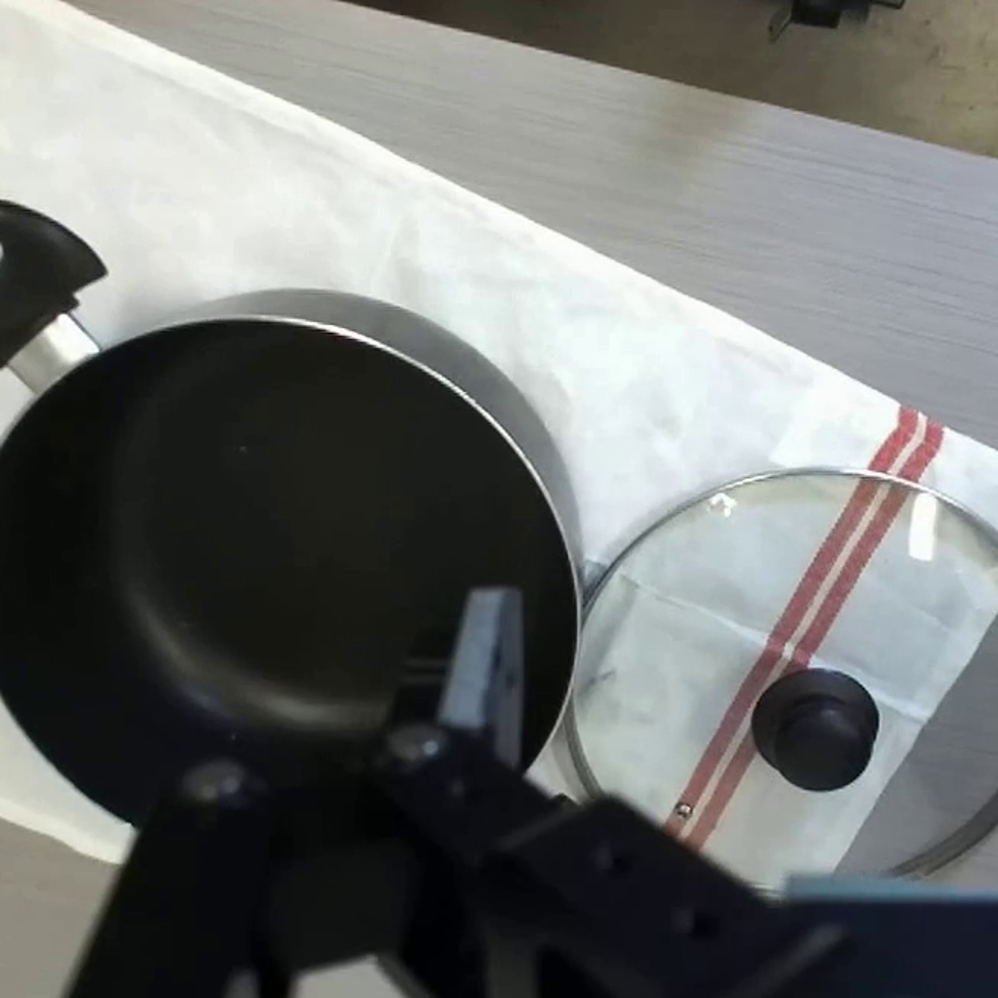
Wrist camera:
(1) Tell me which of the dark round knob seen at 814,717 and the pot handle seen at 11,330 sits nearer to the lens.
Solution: The nearer one is the pot handle.
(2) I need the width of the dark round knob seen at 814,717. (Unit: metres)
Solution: It's about 0.057 m across.
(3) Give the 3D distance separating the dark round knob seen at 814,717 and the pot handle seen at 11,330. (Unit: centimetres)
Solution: Close to 37.6 cm.
